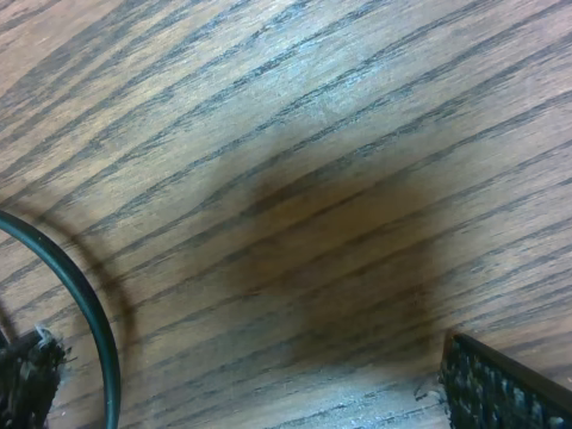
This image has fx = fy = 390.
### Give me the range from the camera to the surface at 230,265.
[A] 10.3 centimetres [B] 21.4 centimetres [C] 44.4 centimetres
A

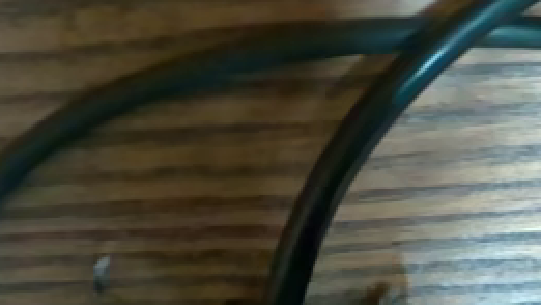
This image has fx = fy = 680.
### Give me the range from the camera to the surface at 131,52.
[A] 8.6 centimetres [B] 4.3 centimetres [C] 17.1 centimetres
A

